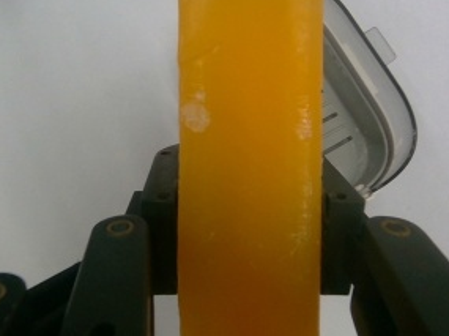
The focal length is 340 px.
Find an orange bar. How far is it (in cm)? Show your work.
Position in the image: (251, 14)
Edge pixels: (180, 153), (320, 153)
Apparent span = 320 − 180 = 140 px
Physical span ≈ 2.9 cm
Distance = focal length × physical span ÷ apparent span = 340 × 2.9 ÷ 140 = 7.0 cm
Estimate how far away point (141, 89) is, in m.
0.234
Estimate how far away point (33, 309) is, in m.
0.062
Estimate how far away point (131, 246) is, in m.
0.067
